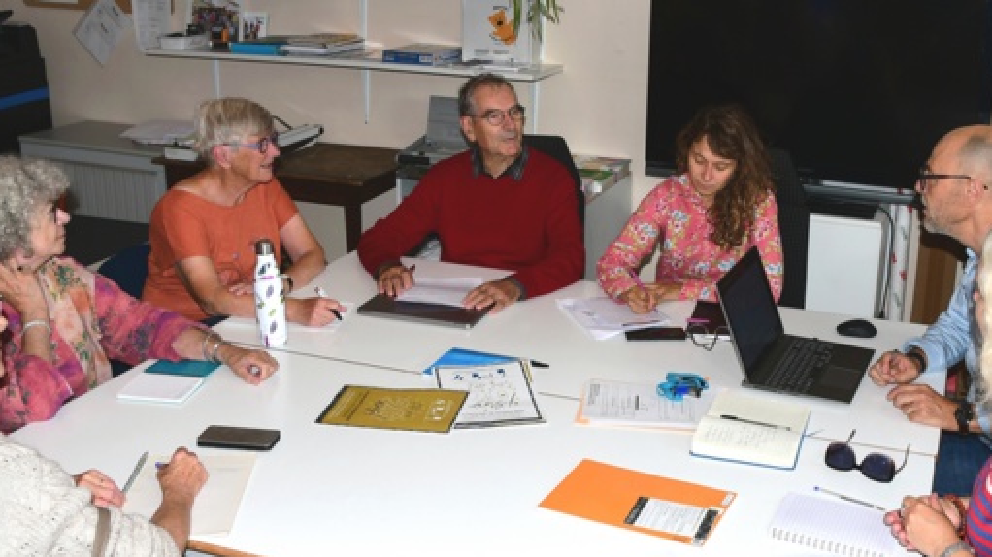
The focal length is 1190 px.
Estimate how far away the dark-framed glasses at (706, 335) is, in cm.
276.4
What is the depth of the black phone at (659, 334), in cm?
277.1
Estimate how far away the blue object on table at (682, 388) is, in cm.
245.7
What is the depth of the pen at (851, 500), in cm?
203.3
